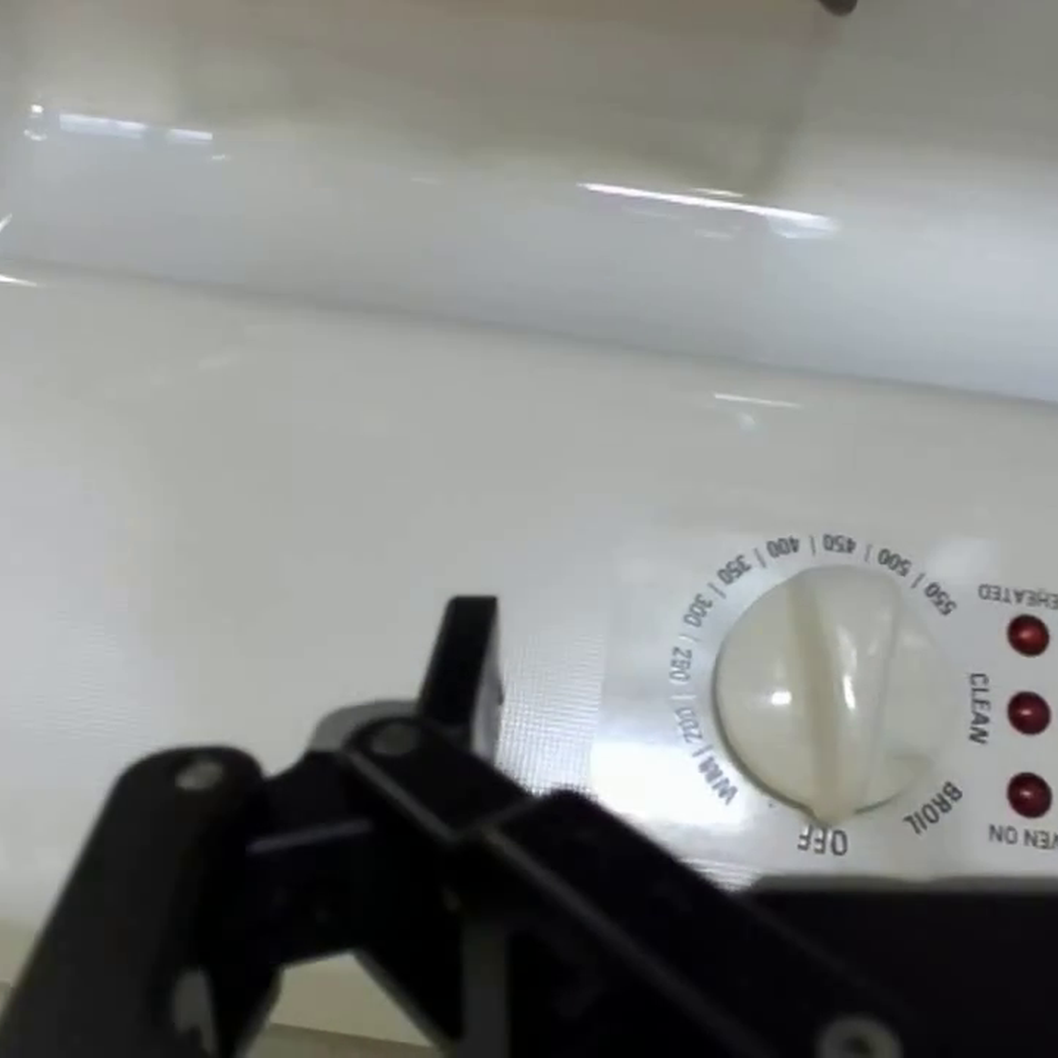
Q1. the stove knob seen at (836, 692) how wide
I need it in cm. A rough figure will do. Number only.
A1. 5

Q2. Could you estimate how far the stove knob seen at (836, 692) is from the camera? I need it in cm. A rough figure will do. Number only.
A2. 23

